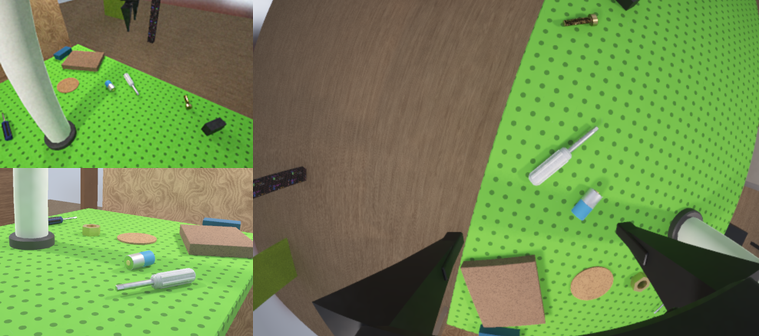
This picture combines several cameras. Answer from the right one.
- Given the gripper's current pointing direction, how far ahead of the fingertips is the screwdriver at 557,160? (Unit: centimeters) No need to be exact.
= 21
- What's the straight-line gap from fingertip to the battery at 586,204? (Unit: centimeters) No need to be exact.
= 23
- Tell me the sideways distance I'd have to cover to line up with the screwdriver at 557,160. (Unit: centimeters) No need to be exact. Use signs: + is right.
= 5
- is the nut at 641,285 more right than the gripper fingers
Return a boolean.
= true
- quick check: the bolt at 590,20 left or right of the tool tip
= right
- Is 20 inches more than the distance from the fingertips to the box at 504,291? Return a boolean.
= true
